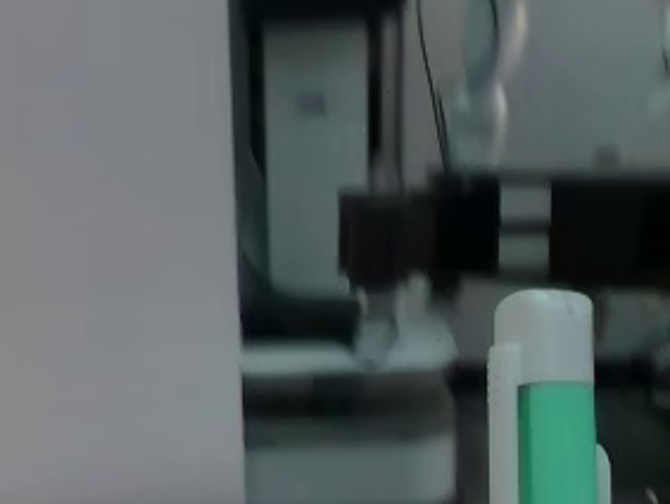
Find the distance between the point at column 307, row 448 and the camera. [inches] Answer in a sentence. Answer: The camera is separated from the point at column 307, row 448 by 94 in.
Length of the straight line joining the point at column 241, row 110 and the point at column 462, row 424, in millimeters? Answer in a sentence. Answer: Between the point at column 241, row 110 and the point at column 462, row 424, the distance is 768 mm.
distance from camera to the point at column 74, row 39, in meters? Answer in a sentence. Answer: Along the camera's viewing axis, the point at column 74, row 39 is 0.66 m out.
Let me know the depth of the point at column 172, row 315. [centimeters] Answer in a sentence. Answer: The range from the camera to the point at column 172, row 315 is 70 cm.
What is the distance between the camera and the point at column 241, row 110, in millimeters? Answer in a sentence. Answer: The camera sees the point at column 241, row 110 at a depth of 2464 mm.
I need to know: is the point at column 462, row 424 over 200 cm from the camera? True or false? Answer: true
